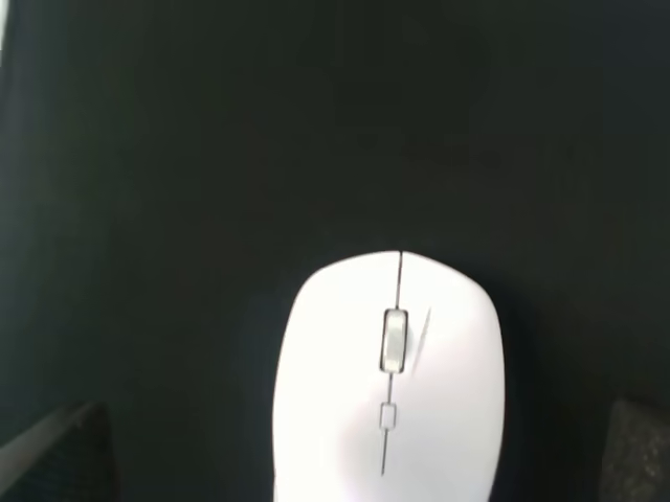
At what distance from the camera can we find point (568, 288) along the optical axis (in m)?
0.191

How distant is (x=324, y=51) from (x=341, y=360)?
8.9cm

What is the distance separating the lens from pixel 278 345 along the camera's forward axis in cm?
19.5

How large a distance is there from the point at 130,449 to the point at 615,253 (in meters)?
0.159

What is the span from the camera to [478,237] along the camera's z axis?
189 mm

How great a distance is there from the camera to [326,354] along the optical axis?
6.42 inches

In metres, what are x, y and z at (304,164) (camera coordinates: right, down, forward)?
(-0.010, -0.026, 0.189)

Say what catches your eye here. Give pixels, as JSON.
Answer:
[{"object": "mouse", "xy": [389, 382]}]

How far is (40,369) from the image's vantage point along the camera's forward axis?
0.199 m

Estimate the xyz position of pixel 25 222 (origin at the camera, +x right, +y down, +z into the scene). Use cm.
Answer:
(-9.4, -0.9, 19.4)

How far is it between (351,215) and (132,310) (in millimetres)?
73

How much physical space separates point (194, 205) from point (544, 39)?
0.112m

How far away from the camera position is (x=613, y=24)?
7.18 inches

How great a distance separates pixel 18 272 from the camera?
0.196 m

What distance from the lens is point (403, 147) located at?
0.188 meters
